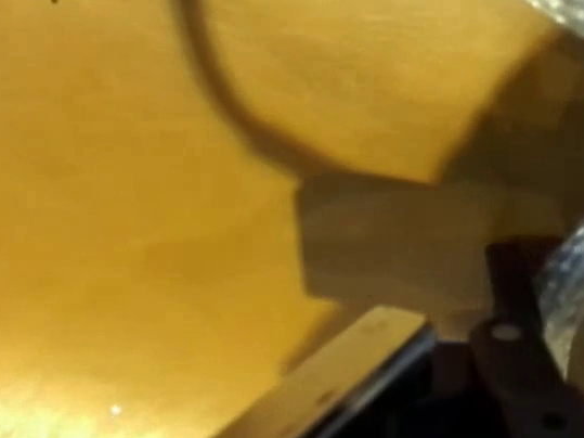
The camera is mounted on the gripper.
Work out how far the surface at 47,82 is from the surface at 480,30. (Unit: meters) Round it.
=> 0.09
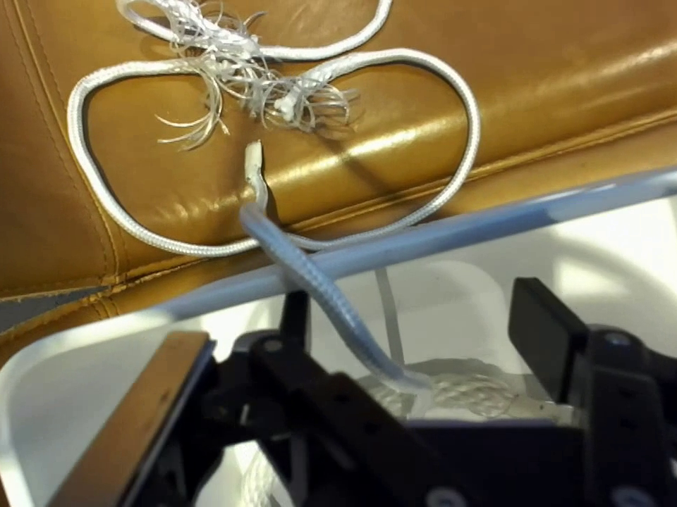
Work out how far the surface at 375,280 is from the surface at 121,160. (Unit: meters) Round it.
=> 0.16
